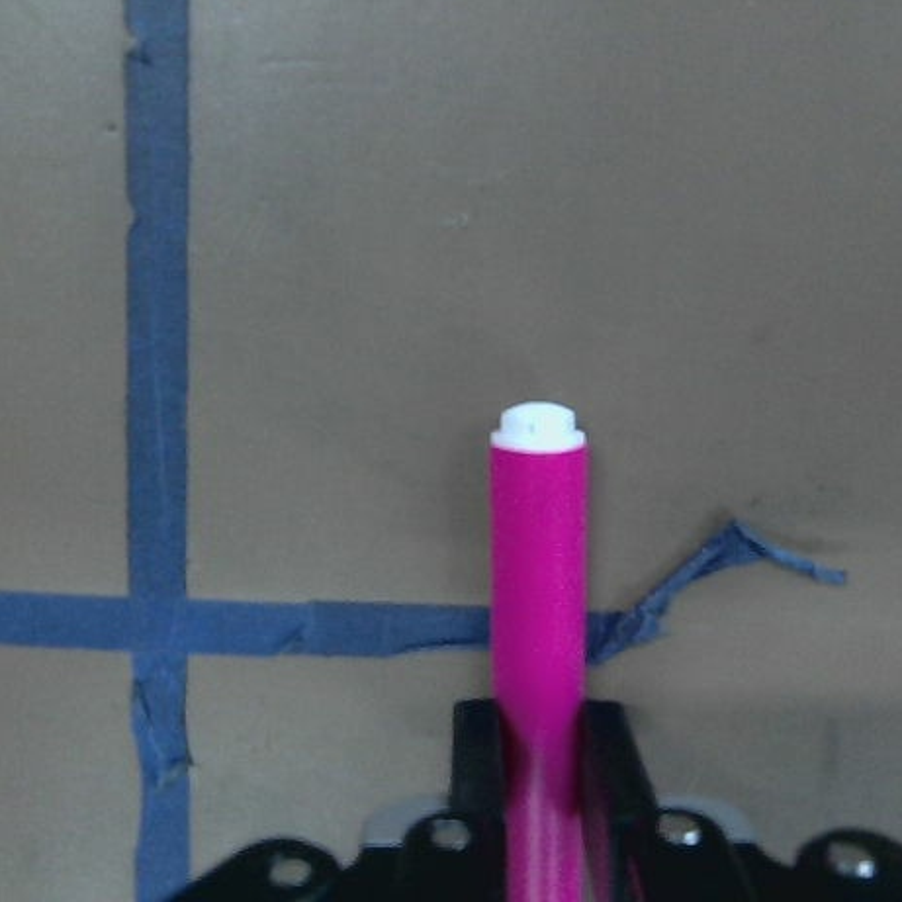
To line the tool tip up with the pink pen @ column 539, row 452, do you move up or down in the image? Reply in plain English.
Per the wrist feed, pointing the jaws at the pink pen @ column 539, row 452 needs a move up.

